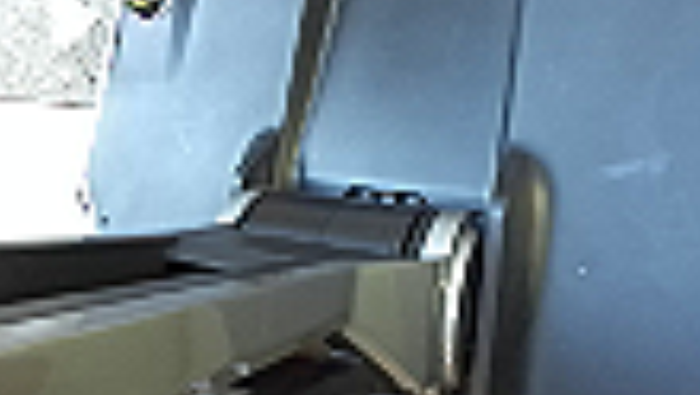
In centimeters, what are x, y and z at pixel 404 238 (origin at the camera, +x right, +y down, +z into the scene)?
(3.3, 2.5, 35.1)

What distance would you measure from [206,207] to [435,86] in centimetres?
22.9

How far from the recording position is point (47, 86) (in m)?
0.99

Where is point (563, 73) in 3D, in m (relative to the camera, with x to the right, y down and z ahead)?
(0.152, -0.089, 0.404)

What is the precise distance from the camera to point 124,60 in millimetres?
569

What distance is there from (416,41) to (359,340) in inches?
11.21

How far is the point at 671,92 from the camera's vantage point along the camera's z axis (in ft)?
1.26

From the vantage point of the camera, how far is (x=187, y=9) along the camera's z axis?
1.805 feet

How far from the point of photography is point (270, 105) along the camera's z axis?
0.50 metres

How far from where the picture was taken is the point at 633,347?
387 mm

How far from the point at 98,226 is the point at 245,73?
198 mm

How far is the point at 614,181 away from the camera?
0.38 m

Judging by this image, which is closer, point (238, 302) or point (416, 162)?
point (238, 302)

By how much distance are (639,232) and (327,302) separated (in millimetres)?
239

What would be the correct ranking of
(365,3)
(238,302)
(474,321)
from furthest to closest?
(365,3)
(474,321)
(238,302)

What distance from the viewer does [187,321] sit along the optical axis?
0.565 ft

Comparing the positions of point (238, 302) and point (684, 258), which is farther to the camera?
point (684, 258)

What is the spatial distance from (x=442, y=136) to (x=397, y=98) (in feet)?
0.17

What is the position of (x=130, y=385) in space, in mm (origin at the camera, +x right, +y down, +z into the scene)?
(-60, 51, 160)

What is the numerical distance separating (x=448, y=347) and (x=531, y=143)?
15.5 cm

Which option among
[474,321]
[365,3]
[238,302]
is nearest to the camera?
[238,302]

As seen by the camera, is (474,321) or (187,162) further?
(187,162)

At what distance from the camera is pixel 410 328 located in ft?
1.04
